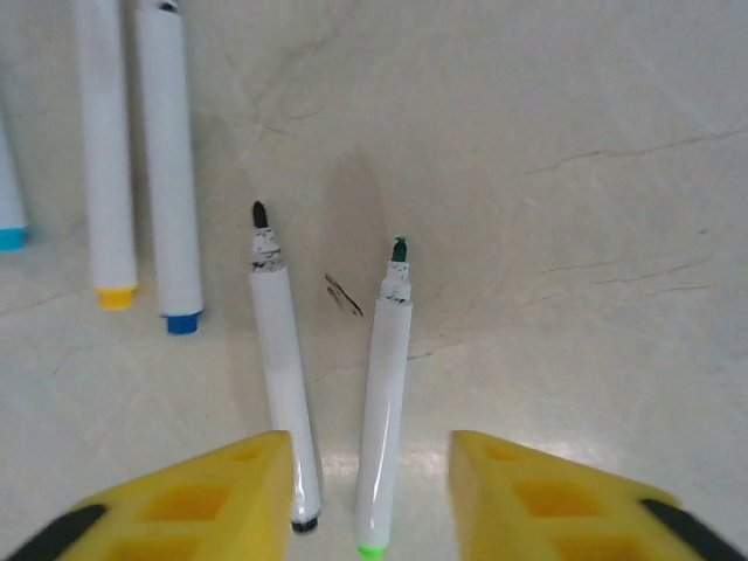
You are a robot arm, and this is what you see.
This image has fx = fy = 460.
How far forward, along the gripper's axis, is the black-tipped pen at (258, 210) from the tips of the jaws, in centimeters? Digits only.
3.7
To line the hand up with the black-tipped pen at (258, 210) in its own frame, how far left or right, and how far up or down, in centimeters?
2.6 left, 4.0 up
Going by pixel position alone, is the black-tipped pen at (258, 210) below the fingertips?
no
